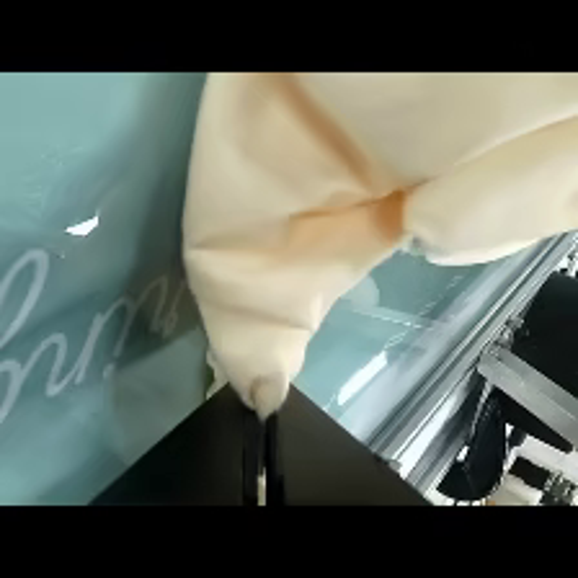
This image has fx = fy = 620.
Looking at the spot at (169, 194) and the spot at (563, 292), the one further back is the spot at (563, 292).
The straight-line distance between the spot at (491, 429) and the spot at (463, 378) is five inches.
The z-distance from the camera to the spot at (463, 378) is seventeen inches.
